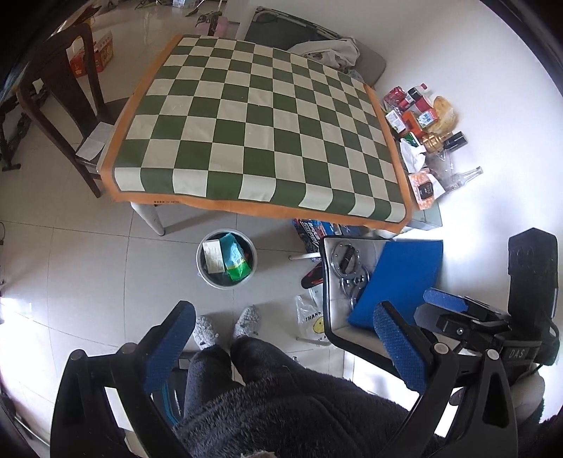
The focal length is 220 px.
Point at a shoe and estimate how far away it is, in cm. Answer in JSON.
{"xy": [247, 325], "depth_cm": 104.8}
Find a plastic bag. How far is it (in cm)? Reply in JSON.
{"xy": [309, 302], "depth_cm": 116.8}
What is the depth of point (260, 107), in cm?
47.4
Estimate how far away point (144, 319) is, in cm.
94.9
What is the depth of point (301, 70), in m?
0.584
